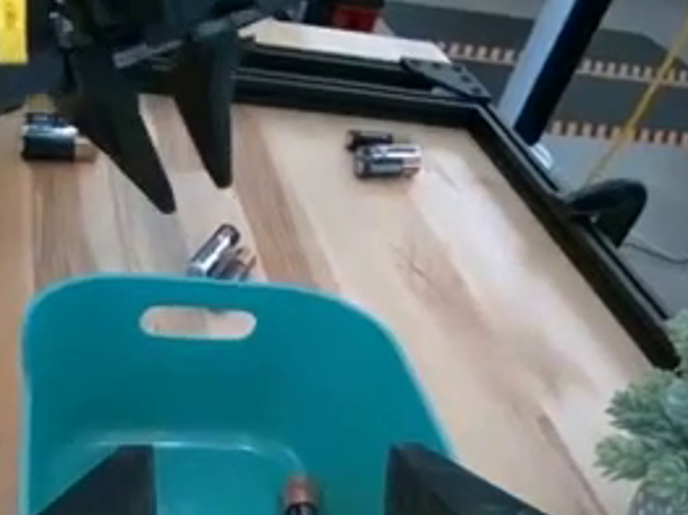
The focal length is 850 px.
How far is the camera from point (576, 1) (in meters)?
2.572

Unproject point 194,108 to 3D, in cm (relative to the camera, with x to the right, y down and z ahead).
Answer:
(-8.2, -8.1, 46.5)

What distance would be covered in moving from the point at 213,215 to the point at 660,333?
0.275 metres

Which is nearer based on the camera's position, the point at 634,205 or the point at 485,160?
the point at 634,205

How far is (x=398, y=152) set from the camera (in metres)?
0.630

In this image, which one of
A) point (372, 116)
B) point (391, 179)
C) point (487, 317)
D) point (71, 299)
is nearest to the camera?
point (71, 299)

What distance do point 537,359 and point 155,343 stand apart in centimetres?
25.1

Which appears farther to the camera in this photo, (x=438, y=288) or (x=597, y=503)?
(x=438, y=288)

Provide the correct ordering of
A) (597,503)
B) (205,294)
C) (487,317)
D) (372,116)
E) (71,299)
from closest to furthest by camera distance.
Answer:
(71,299) < (205,294) < (597,503) < (487,317) < (372,116)

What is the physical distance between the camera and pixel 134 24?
1.341ft

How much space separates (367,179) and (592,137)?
2.572 meters

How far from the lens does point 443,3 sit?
384.4 cm

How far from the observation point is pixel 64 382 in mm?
320

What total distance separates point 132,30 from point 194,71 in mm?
53

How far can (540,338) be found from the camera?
52.6 cm

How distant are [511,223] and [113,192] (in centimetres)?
28.2

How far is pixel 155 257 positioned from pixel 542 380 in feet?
0.739

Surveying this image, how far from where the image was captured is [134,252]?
0.468 metres

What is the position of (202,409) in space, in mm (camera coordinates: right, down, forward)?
(-62, 66, 361)

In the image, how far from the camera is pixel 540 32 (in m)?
2.698

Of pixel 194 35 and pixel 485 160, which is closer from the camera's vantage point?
pixel 194 35

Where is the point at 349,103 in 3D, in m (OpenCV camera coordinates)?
(0.000, -0.120, 0.693)

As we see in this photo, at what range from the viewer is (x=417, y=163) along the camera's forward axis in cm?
64.1
